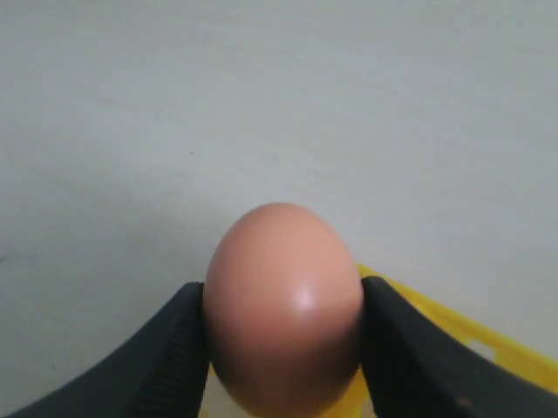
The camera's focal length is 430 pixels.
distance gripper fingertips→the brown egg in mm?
approx. 29 millimetres
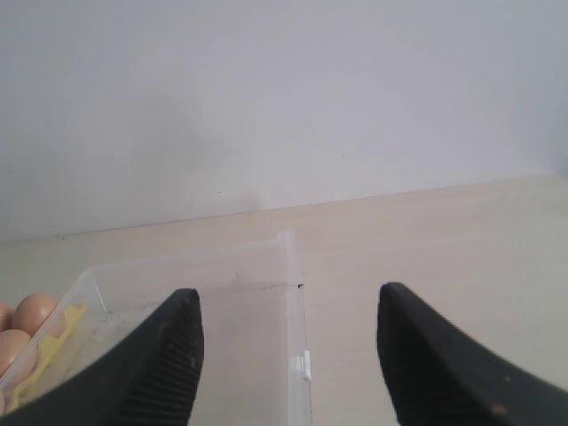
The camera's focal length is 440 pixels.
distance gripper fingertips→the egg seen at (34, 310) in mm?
approx. 384 millimetres
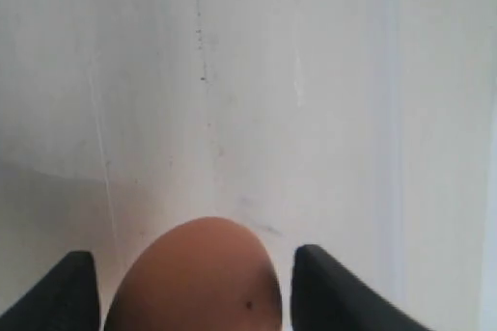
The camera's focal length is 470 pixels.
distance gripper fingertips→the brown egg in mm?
approx. 18 millimetres
